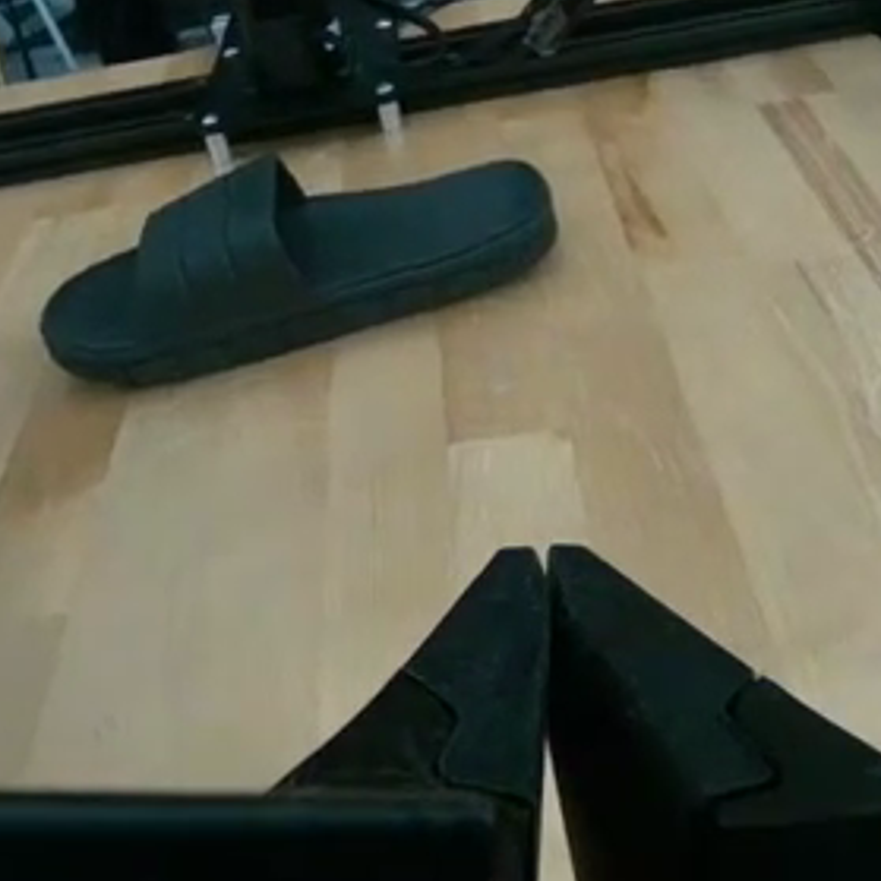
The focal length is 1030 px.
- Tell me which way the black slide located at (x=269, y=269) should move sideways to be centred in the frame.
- right
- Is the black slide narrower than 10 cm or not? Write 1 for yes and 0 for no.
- 1
